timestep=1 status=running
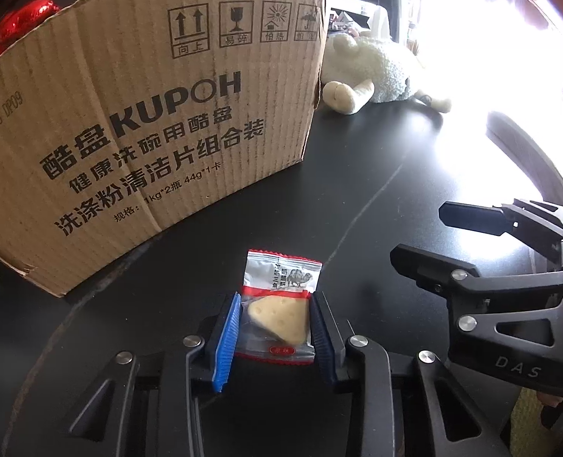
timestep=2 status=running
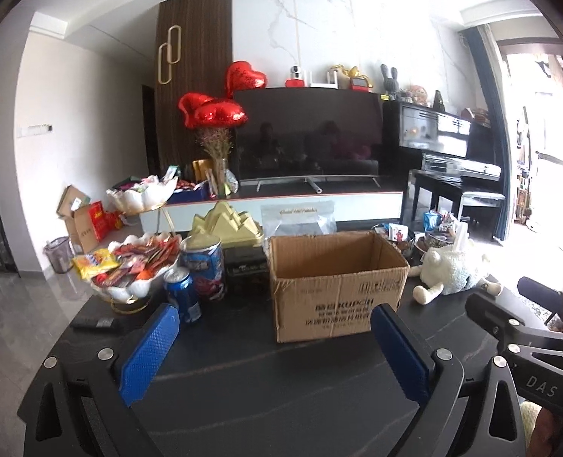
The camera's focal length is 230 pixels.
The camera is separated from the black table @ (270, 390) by 30.1 cm.
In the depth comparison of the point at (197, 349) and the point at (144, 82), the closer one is the point at (197, 349).
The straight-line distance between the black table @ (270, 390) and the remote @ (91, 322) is 44.6 cm.
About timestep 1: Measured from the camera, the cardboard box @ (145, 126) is 8.5 cm away.
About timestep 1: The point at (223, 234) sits 15.1 cm from the camera.
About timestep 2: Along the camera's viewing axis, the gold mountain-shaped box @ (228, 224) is 59.2 cm out.
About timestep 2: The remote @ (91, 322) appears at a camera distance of 38.3 cm.
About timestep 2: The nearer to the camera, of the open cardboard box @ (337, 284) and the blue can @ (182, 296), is the open cardboard box.
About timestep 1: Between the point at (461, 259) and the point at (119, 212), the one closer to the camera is the point at (119, 212).
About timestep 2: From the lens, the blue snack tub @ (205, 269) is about 47.3 cm away.
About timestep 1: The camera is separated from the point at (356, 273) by 14.2 cm.
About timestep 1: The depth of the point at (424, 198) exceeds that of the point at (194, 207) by 3.7 cm.
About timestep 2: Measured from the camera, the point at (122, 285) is 39.1 cm away.
